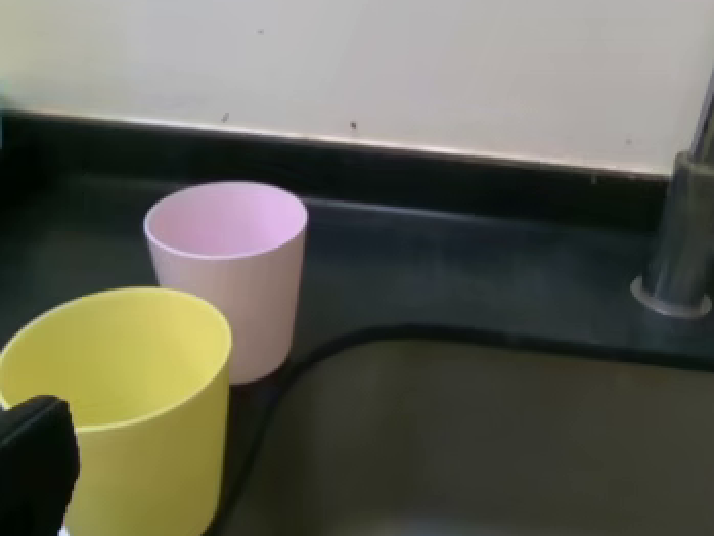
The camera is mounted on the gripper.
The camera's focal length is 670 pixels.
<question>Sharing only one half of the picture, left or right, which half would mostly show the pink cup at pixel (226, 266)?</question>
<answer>Left</answer>
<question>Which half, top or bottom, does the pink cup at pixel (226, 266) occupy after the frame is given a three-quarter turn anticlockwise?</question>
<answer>Top</answer>
